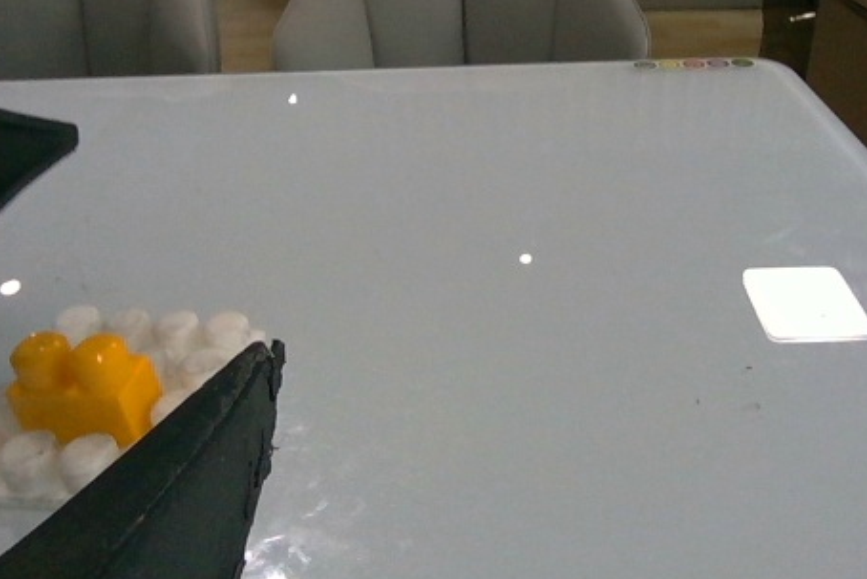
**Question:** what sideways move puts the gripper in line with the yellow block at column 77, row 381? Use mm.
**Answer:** left 221

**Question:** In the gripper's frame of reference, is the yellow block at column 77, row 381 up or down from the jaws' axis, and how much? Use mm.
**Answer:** down 211

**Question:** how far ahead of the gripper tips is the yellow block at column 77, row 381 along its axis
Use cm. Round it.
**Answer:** 20

